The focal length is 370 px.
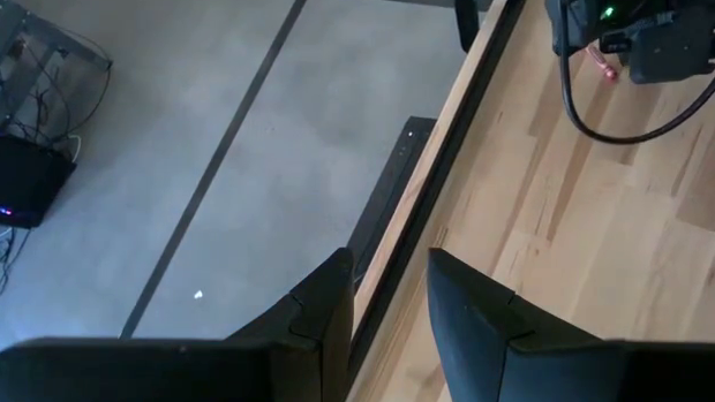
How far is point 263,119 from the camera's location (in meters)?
1.798

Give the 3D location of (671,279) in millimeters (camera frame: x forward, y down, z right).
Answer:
(364, 78, 312)

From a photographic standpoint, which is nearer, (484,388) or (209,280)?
(484,388)

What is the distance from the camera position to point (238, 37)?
204.9 cm

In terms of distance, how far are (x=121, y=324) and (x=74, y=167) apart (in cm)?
112.4

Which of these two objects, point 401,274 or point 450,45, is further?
point 450,45

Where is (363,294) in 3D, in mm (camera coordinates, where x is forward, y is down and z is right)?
(471, 118, 8)

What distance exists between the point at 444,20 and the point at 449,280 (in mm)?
1720

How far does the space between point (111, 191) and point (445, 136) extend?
2185mm

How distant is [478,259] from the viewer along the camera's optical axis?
43.9 cm

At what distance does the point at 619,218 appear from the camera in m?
0.396

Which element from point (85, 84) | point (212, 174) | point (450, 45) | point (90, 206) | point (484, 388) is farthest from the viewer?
point (85, 84)

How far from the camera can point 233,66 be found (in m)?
1.995

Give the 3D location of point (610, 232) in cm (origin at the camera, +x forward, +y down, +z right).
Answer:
(39.6, 3.3, 27.2)

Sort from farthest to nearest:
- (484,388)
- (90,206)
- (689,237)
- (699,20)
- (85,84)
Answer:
(85,84) > (90,206) > (689,237) > (699,20) > (484,388)

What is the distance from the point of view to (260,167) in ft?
5.634

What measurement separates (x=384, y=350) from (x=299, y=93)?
151.2cm

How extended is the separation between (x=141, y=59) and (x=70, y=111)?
2.038 feet

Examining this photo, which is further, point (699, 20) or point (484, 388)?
point (699, 20)

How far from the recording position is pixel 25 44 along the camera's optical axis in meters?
2.231

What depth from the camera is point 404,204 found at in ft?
1.594

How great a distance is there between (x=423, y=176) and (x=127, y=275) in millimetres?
1876

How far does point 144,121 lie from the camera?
7.039ft
